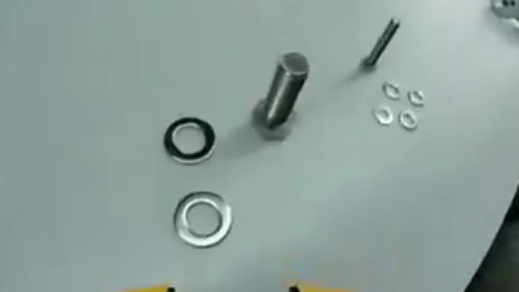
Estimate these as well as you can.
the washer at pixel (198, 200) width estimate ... 3.6 cm
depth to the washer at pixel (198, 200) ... 20.8 cm
